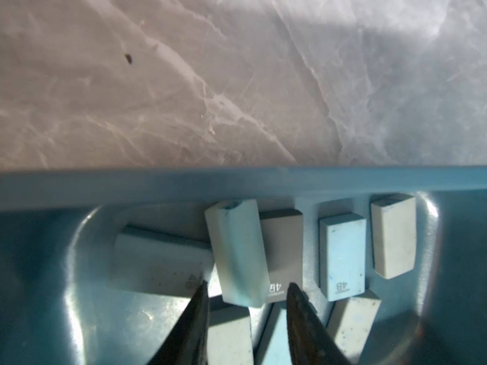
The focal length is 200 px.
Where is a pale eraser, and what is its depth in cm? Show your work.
Pixel: (235, 246)
Endpoints: (214, 259), (264, 250)
Apparent size = sqrt((264 - 214)^2 + (259 - 250)^2) = 51 px
Real size ≈ 2.4 cm
Depth = focal length * real size / apparent size = 200 * 2.4 / 51 = 9.4 cm
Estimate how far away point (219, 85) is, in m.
0.097
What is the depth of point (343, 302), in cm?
12.5
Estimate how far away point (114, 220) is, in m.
0.092
